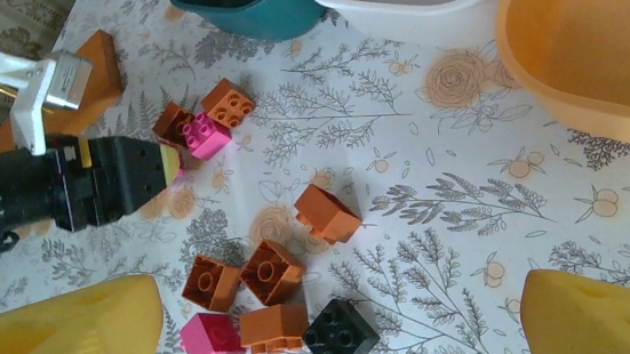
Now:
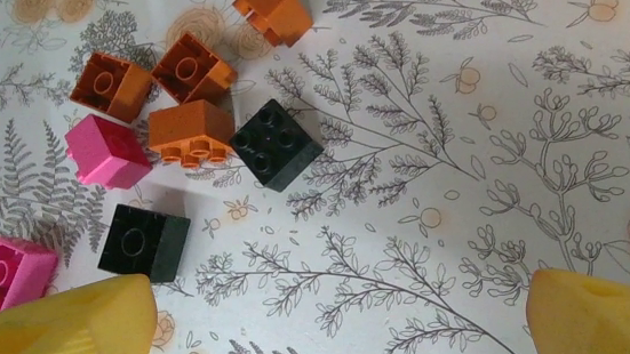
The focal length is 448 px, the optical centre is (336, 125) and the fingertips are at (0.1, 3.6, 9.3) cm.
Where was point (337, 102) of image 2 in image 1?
[387, 294]
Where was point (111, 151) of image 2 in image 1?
[213, 346]
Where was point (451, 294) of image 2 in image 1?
out of view
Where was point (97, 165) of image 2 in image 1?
out of view
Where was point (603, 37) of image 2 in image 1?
[609, 232]
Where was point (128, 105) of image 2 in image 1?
[224, 298]
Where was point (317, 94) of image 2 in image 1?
[370, 286]
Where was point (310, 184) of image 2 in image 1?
out of view
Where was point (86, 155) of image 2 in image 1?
[195, 351]
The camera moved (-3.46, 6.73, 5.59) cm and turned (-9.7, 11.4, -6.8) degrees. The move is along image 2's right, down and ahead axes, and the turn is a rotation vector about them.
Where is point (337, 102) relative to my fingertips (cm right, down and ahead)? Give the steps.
Match in image 1: (387, 294)
Lens distortion: small
With the camera's turn undone = (387, 294) rotated by (9.7, -11.4, 6.8) degrees = (282, 211)
Parallax in y = 211 - 102 = 109 px
Pixels from centre = 211 - 125 = 86 px
Depth = (focal length × move down - pixels from centre × move ahead) / parallax = (448 × 6.73 - 86 × 5.59) / 109 = (3015.04 - 480.74) / 109 = 2534.3 / 109 = 23.3 cm
Right of the camera = (x - centre x) × depth / focal length = (337 - 336) × 23.3 / 448 = 0.1 cm
Down from the camera = (y - centre y) × depth / focal length = (102 - 125) × 23.3 / 448 = -1.2 cm
Offset = (right, down, depth) - fingertips = (0.1, -1.2, 23.3) - (0.1, 3.6, 9.3) = (0.0, -4.8, 14.0) cm
Would the fingertips close on that exact spot? no
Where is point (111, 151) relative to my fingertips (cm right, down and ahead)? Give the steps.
Match in image 1: (213, 346)
Lens distortion: small
With the camera's turn undone = (213, 346) rotated by (9.7, -11.4, 6.8) degrees = (100, 251)
Parallax in y = 251 - 151 = 100 px
Pixels from centre = 251 - 125 = 126 px
Depth = (focal length × move down - pixels from centre × move ahead) / parallax = (448 × 6.73 - 126 × 5.59) / 100 = (3015.04 - 704.34) / 100 = 2310.7 / 100 = 23.1 cm
Right of the camera = (x - centre x) × depth / focal length = (111 - 336) × 23.1 / 448 = -11.6 cm
Down from the camera = (y - centre y) × depth / focal length = (151 - 125) × 23.1 / 448 = 1.3 cm
Offset = (right, down, depth) - fingertips = (-11.6, 1.3, 23.1) - (0.1, 3.6, 9.3) = (-11.7, -2.3, 13.8) cm
Would the fingertips close on that exact spot? no
